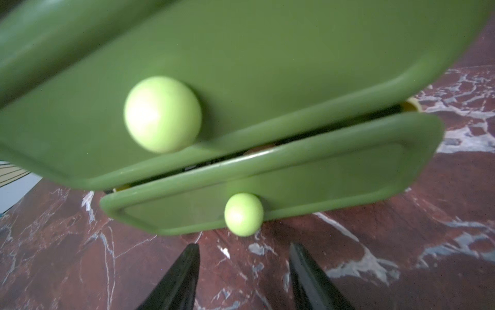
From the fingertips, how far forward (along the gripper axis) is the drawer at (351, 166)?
0.5 in

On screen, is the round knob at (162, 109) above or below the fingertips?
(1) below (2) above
(2)

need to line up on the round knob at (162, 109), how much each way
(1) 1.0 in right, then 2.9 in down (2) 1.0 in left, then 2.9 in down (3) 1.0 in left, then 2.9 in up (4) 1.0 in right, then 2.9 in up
(3)

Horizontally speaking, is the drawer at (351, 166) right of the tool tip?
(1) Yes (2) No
(1)

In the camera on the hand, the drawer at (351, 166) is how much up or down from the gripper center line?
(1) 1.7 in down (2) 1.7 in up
(2)

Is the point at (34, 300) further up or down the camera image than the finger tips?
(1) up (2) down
(2)

